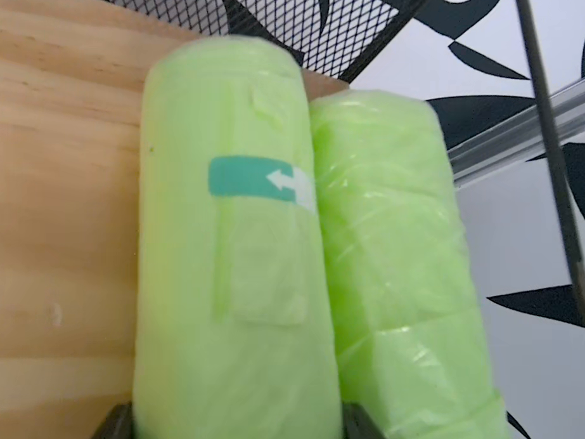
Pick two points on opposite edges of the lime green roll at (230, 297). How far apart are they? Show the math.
True size ≈ 4.1 cm
Edges: (138, 298), (327, 296)
Apparent size = sqrt((327 - 138)^2 + (298 - 296)^2) = 189 px
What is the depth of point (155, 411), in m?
0.081
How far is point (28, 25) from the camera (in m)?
0.135
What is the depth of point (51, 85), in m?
0.131
